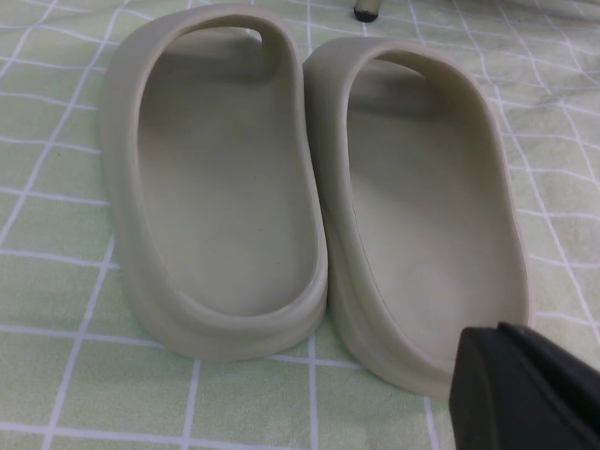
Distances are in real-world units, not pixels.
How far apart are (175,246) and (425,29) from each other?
0.35m

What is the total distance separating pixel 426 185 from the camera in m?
0.31

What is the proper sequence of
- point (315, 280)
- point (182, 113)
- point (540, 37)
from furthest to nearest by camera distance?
point (540, 37) > point (182, 113) > point (315, 280)

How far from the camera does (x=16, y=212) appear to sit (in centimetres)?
26.4

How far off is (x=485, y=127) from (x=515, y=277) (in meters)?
0.08

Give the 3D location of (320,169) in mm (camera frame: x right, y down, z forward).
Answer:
(10, -27, 273)

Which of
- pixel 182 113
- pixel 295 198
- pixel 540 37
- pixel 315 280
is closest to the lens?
pixel 315 280

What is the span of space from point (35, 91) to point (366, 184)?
0.20 meters

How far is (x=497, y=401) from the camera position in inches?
3.60

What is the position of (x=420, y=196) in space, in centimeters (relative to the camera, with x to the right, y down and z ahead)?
(6.3, -1.5, 29.9)

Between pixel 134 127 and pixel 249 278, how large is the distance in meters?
0.09

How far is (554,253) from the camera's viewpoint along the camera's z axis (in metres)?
0.32

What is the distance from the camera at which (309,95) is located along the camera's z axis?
0.30m

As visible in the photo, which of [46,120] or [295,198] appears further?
[46,120]

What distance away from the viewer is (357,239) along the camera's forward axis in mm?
243

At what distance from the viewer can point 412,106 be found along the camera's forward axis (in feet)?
1.06

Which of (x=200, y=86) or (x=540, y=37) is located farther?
(x=540, y=37)

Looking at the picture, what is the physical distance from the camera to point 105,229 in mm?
268

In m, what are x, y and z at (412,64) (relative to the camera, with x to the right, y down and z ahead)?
(0.056, -0.080, 0.286)

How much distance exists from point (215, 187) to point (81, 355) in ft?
0.33

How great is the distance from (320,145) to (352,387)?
4.54 inches

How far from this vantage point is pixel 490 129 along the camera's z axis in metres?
0.29

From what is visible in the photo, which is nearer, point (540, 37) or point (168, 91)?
point (168, 91)
